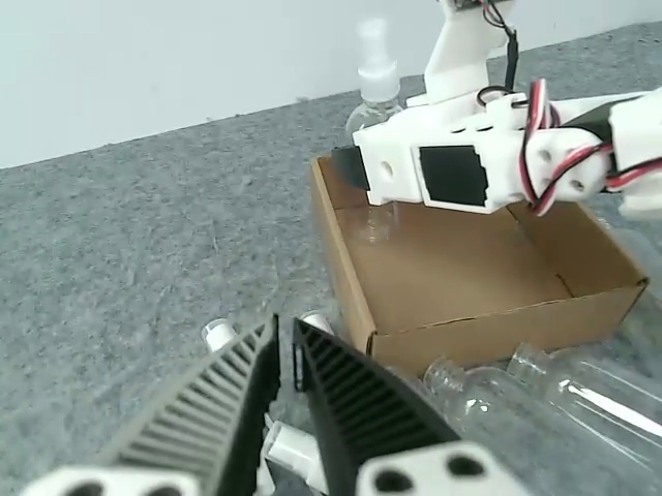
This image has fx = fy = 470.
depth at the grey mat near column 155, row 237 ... 39.1 cm
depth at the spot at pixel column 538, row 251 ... 33.8 cm
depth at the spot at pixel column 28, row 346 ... 31.5 cm
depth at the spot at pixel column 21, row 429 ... 27.0 cm
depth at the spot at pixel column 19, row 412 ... 27.8 cm
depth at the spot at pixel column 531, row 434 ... 22.9 cm
